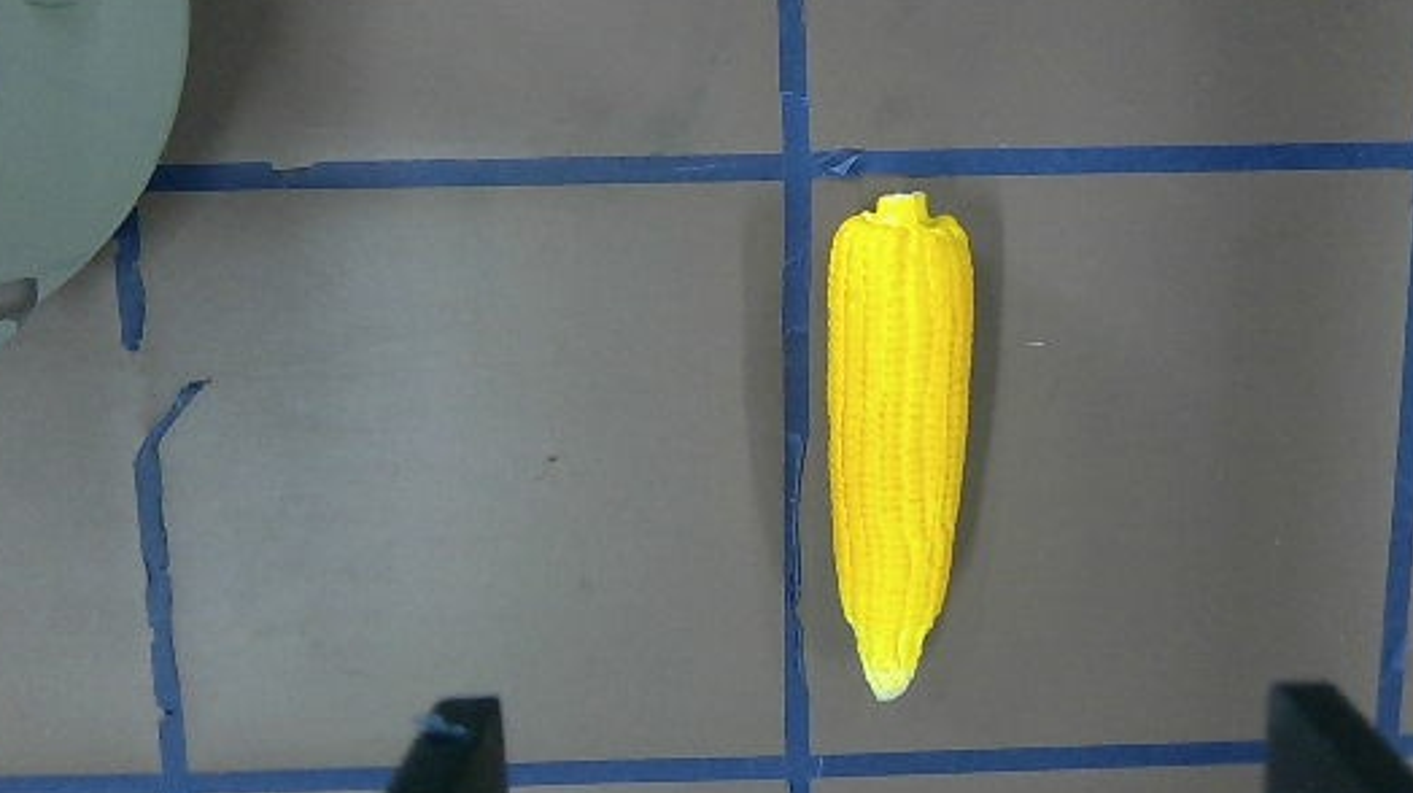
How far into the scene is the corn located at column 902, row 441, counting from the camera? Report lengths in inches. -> 17.1 in
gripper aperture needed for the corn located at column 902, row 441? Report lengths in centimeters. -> 4.9 cm
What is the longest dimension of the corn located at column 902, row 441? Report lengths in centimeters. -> 19.0 cm
